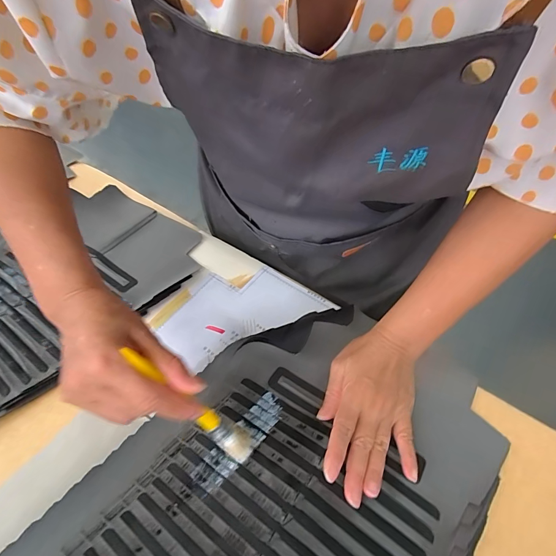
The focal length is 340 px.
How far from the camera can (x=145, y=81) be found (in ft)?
0.906

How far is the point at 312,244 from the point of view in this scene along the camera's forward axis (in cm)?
44.9

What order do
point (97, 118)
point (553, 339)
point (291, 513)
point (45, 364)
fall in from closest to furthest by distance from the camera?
point (291, 513) < point (97, 118) < point (45, 364) < point (553, 339)

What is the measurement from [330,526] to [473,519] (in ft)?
0.421

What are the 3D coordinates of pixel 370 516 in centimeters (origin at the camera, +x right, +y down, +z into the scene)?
(8.3, 21.7, 31.2)

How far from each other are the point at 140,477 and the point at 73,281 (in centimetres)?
20.2

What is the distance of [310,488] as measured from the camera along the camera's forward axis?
1.035 feet

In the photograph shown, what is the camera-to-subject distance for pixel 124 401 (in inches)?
9.44

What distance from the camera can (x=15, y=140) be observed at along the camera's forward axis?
0.284 m

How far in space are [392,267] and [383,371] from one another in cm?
22.2

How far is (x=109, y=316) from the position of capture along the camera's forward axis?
263 millimetres

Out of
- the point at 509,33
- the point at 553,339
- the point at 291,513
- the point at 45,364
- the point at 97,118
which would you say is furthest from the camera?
the point at 553,339

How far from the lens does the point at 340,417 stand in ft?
1.108

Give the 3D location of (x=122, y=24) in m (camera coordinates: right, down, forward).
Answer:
(-0.107, -0.175, 0.238)

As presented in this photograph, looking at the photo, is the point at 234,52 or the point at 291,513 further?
the point at 291,513

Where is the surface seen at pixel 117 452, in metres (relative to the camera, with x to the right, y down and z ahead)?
(-0.159, 0.172, 0.332)

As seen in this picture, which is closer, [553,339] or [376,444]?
[376,444]

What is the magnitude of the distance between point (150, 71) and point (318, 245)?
0.872 ft

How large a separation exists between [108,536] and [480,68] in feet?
1.440

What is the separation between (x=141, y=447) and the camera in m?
0.341

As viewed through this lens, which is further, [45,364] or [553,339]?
[553,339]

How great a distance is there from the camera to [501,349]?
1969mm

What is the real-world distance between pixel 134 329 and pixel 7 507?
0.230m
